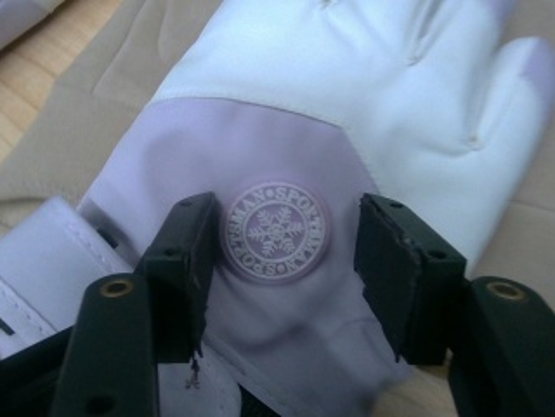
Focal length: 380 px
From the camera's viewpoint, the farther of the surface at (44,23) and the surface at (526,211) is the surface at (44,23).
Along the camera's viewing axis, the surface at (340,350) is 3.9 in out.
The surface at (309,369) and the surface at (155,35) differ in depth, and the closer of them is the surface at (309,369).
The picture puts the surface at (16,52) at a depth of 6.1 in.
The scene depth at the surface at (23,84) is 5.9 in.
